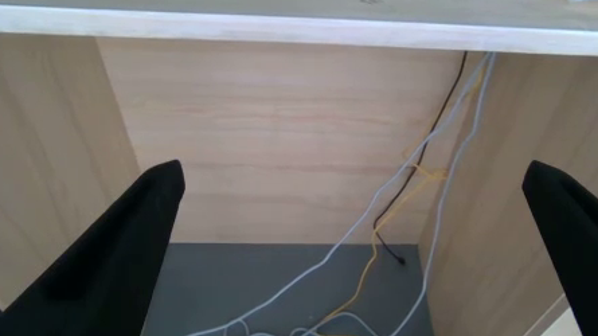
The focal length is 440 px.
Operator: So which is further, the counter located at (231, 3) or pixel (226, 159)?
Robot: Of the counter located at (231, 3) and pixel (226, 159), the more distant from the viewpoint is pixel (226, 159).
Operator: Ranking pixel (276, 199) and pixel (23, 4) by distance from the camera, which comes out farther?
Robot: In terms of distance to the camera, between pixel (276, 199) and pixel (23, 4) the larger belongs to pixel (276, 199).
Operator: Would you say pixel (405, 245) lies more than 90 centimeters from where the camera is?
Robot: Yes.
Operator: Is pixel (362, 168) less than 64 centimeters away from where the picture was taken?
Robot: No.
